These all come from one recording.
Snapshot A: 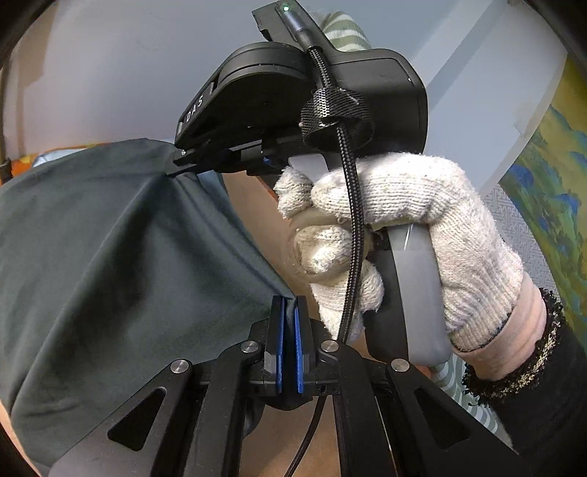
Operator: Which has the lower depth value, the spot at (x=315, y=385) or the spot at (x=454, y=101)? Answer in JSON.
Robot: {"estimate": "spot at (x=315, y=385)"}
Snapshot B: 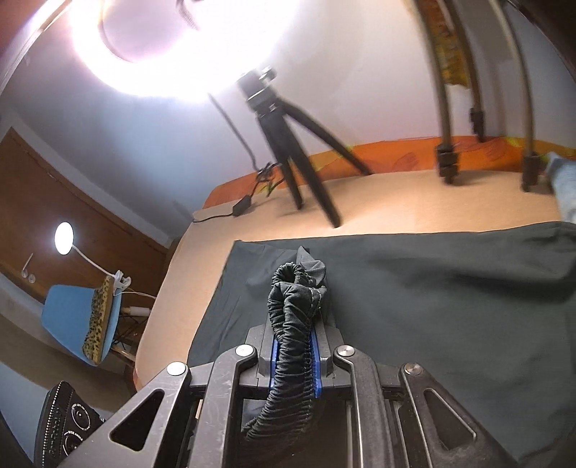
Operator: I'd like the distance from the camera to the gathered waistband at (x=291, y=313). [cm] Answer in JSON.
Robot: {"estimate_cm": 9.2}
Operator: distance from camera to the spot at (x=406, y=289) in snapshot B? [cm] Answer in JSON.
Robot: {"estimate_cm": 19.1}
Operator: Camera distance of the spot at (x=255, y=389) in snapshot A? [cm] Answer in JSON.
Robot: {"estimate_cm": 6.4}
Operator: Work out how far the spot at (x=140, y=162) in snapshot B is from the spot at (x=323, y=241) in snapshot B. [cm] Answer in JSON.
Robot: {"estimate_cm": 78.4}
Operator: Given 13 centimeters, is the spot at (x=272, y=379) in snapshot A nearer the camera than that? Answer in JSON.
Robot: {"estimate": true}
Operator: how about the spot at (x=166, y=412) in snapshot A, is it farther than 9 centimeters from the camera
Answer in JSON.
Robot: {"estimate": false}
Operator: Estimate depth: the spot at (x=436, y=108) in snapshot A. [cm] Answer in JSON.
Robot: {"estimate_cm": 65.8}
